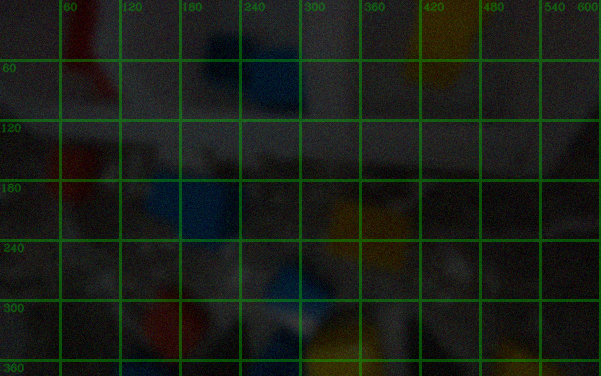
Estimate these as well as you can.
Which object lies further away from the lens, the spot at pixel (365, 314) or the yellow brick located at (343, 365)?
The spot at pixel (365, 314) is deeper.
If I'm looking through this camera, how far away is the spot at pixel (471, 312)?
It's about 17.5 centimeters away.
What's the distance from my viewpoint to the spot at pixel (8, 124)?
Looks like 29.5 centimeters.
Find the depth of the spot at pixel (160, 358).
Maybe 23.9 centimeters.
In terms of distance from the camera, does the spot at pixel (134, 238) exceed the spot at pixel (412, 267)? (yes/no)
yes
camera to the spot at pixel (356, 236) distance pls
Depth: 17.7 centimeters.
